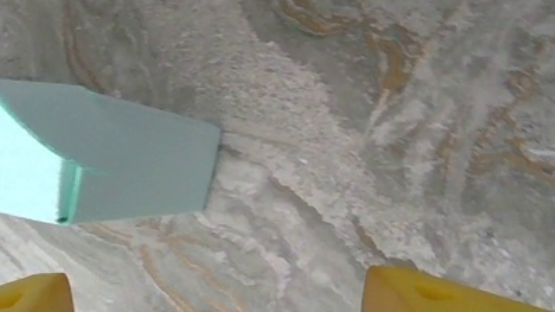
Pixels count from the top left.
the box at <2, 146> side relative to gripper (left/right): Left.
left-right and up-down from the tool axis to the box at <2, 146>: Left 7.0 cm / down 2.2 cm.
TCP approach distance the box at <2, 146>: 8.5 cm.
